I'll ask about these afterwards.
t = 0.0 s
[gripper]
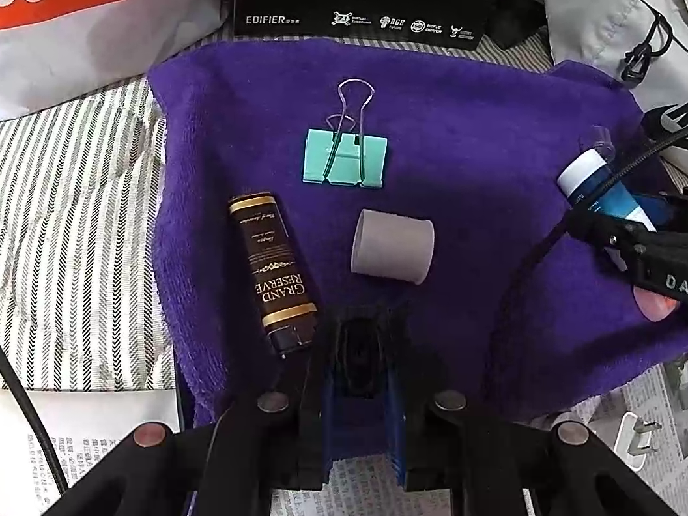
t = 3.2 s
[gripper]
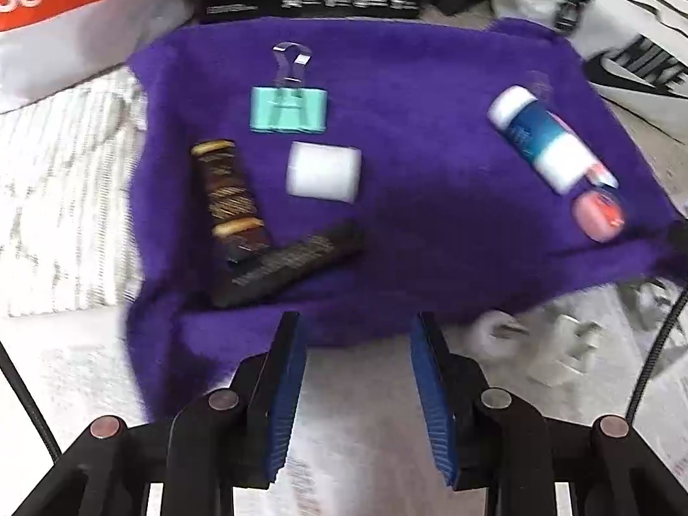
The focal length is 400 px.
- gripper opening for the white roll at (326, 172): 3.7 centimetres.
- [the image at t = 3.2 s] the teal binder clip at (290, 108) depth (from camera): 23.3 centimetres.
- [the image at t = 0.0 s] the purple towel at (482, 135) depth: 25.2 centimetres.
